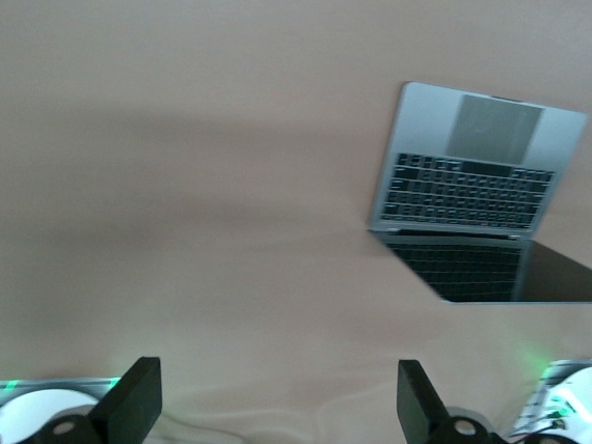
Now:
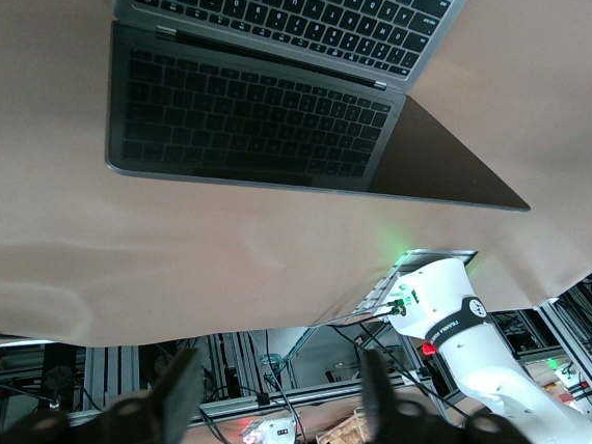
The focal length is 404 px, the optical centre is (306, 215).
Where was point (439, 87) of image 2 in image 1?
[552, 231]
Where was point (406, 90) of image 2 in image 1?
[530, 237]
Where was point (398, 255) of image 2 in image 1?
[543, 368]
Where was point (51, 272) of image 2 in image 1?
[295, 399]
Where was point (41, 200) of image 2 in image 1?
[304, 342]
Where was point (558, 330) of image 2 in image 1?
out of view
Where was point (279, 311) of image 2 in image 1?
hidden
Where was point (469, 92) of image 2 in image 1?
[574, 231]
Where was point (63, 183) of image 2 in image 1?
[320, 328]
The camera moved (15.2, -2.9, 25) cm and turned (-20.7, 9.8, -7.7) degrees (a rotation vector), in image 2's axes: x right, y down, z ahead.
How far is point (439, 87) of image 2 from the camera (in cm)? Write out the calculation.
Same point in image 1: (552, 231)
Lens distortion: small
Corrected for the turn = (552, 231) rotated by (20.7, -9.8, 7.7) degrees = (478, 113)
Disparity in x = 478 - 439 = 39 px
Pixels from centre = 478 - 306 = 172 px
Depth = (focal length · move right - pixels from centre · move ahead) / disparity = (404 · 15.2 - 172 · 25) / 39 = (6140.8 - 4300) / 39 = 1840.8 / 39 = 47.2 cm
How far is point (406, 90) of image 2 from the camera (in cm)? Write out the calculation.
Same point in image 1: (530, 237)
Lens distortion: small
Corrected for the turn = (530, 237) rotated by (20.7, -9.8, 7.7) degrees = (457, 116)
Disparity in x = 457 - 406 = 51 px
Pixels from centre = 457 - 306 = 151 px
Depth = (focal length · move right - pixels from centre · move ahead) / disparity = (404 · 15.2 - 151 · 25) / 51 = (6140.8 - 3775) / 51 = 2365.8 / 51 = 46.4 cm
